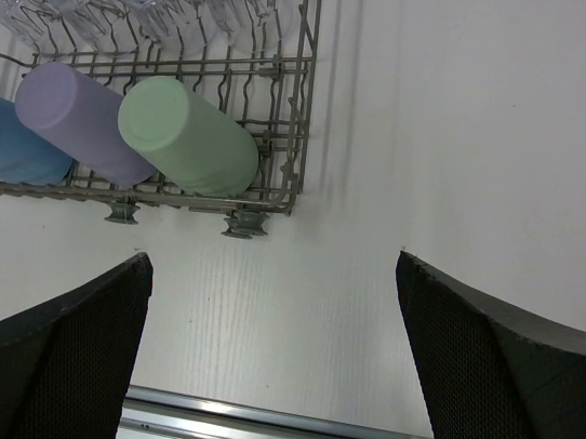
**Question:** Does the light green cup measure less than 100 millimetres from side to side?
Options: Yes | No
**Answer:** Yes

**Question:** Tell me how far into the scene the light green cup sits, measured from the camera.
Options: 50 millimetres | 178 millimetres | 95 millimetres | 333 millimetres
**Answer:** 333 millimetres

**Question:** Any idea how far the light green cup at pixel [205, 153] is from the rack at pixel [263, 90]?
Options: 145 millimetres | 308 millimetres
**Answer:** 145 millimetres

